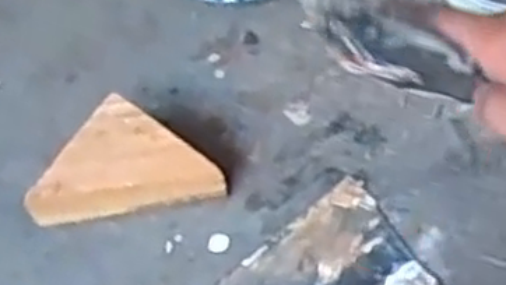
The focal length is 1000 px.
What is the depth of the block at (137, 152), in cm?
60.3
